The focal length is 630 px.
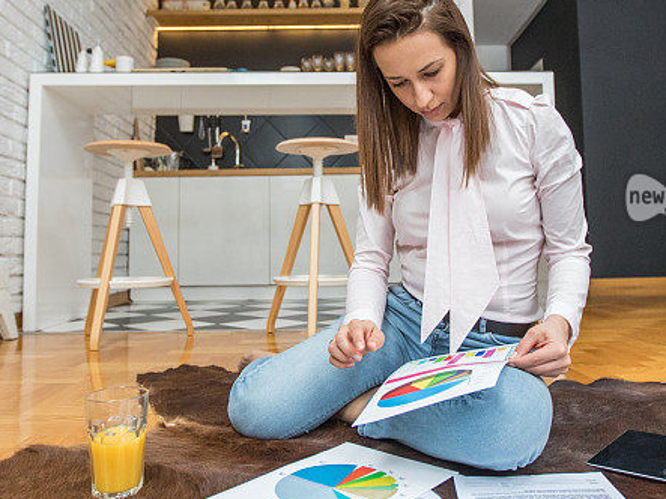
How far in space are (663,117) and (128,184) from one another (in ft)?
13.9

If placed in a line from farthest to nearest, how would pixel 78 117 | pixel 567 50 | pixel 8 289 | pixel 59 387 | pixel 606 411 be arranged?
pixel 567 50 > pixel 78 117 > pixel 8 289 > pixel 59 387 > pixel 606 411

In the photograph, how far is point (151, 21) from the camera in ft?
15.7

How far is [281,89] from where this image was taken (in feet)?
9.47

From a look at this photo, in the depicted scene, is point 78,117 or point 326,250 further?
point 326,250

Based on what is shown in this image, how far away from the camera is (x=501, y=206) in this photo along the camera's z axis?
3.46 feet

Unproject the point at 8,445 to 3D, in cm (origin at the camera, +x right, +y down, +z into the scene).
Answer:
(-57, 34, 117)

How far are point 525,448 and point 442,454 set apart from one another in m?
0.12

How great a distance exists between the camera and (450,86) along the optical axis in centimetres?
100

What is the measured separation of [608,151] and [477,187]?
4.34 m

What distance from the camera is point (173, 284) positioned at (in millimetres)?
2533

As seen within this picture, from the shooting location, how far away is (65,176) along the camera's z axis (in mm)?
2973

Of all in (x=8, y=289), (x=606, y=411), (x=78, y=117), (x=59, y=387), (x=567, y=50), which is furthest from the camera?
(x=567, y=50)

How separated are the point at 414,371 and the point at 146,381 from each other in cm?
97

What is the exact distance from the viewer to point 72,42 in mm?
3252

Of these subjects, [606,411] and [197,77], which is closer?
[606,411]

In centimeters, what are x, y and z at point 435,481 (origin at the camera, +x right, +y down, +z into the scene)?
(14, 31, 89)

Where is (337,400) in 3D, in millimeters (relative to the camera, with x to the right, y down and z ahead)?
(10, 258, 1123)

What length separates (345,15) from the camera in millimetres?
4677

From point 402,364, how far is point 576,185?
436 mm

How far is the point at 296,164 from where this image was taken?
500 cm

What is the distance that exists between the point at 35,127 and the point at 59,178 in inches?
10.9

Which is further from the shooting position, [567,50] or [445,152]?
[567,50]
